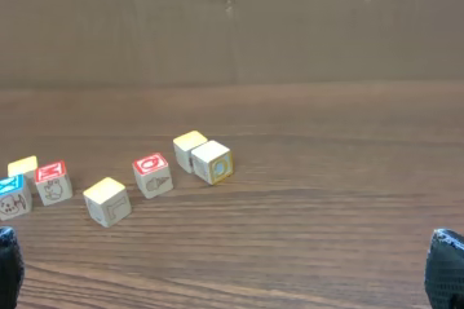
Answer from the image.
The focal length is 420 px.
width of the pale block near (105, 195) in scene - 0.042 m
